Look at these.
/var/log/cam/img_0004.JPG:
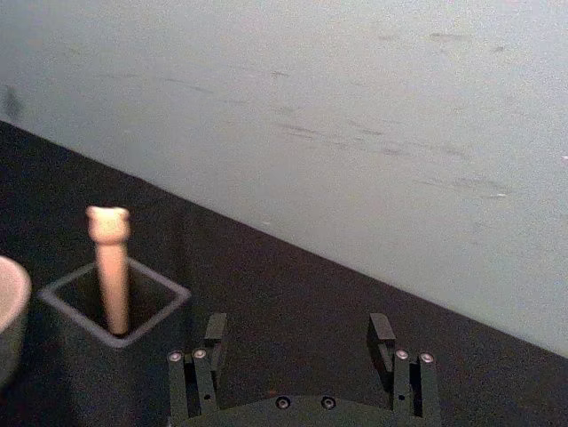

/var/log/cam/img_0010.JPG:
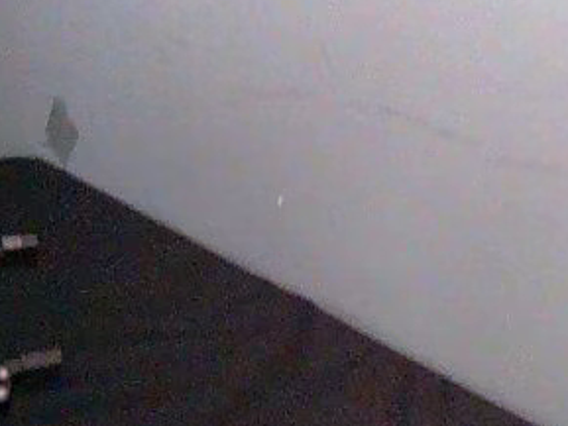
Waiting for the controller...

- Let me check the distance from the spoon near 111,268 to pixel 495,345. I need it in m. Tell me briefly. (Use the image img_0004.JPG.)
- Estimated: 0.393 m.
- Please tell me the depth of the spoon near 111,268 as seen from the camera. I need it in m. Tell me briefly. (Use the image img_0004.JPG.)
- The camera is 0.212 m from the spoon near 111,268.
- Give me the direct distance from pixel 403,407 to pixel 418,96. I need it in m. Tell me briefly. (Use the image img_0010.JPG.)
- Estimated: 0.203 m.
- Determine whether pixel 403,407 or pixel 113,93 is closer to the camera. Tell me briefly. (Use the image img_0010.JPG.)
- Pixel 403,407 is nearer.
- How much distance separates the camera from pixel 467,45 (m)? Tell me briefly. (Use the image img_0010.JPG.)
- Roughly 0.444 m.
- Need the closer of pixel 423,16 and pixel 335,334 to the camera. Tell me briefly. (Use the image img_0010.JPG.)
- Pixel 423,16 is the nearer one.
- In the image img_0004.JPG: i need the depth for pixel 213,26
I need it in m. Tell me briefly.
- Roughly 0.443 m.
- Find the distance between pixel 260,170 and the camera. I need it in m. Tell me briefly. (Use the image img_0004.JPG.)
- About 0.490 m.
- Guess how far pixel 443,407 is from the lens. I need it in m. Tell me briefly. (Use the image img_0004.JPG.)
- The depth is 0.311 m.
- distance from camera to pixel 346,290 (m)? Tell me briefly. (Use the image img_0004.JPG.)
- It's about 0.424 m away.
